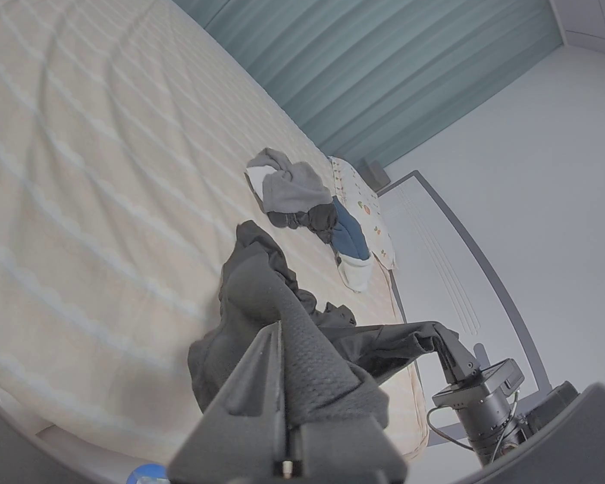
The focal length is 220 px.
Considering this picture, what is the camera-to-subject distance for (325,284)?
1.889ft

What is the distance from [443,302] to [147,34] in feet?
4.731

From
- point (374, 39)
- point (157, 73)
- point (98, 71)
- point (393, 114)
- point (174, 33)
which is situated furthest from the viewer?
point (393, 114)

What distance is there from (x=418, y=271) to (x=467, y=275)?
23.1 centimetres

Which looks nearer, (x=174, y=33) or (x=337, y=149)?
(x=174, y=33)

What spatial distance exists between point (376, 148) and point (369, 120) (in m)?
0.241

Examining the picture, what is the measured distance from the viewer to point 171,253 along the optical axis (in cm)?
26.8

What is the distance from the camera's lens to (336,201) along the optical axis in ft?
2.313

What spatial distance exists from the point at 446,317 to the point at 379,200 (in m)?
0.927

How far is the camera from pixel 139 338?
192 mm

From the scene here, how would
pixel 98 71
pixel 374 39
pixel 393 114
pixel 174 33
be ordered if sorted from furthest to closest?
1. pixel 393 114
2. pixel 374 39
3. pixel 174 33
4. pixel 98 71

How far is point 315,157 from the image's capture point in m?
1.143

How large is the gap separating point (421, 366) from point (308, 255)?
0.670 meters

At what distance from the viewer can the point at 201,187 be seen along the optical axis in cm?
36.1

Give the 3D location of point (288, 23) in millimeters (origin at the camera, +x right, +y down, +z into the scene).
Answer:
(-61, -1371, 1009)

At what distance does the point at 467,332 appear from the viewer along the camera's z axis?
72.5 cm

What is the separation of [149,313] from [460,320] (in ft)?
3.262

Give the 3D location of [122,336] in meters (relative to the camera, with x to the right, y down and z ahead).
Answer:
(-0.178, 0.102, 0.178)

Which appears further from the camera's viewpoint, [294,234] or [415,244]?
[415,244]

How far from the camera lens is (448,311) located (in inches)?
32.50

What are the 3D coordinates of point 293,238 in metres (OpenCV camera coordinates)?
(-0.021, -0.009, 0.557)

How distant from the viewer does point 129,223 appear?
9.05 inches

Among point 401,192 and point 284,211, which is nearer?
point 284,211
